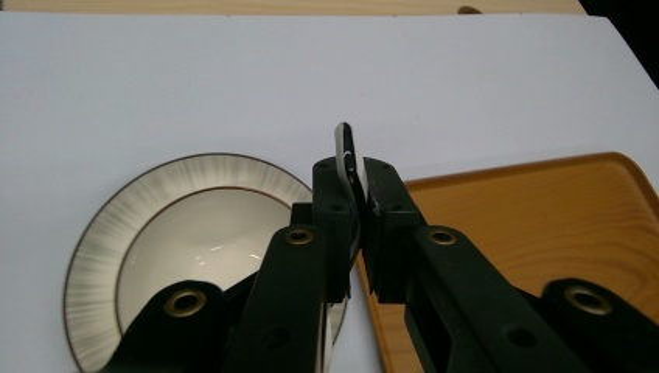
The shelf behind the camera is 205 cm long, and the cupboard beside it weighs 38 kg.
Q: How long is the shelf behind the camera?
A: 205 cm
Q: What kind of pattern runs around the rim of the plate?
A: The rim has fine greyish streaks radiating outward, edged with thin dark lines.
Q: How far away from the viewer does the bowl near (195, 249) sit? Answer in a sentence.
A: It's roughly 248mm from the lens.
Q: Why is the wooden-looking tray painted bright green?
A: It isn't green; it's brown.
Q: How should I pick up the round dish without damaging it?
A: Hold it gently by the rim and keep it level, as it looks like it could chip or break.
Q: Tell me which of point (518, 106) and point (20, 244) is more distant from the lens. Answer in a sentence.
A: I think point (518, 106).
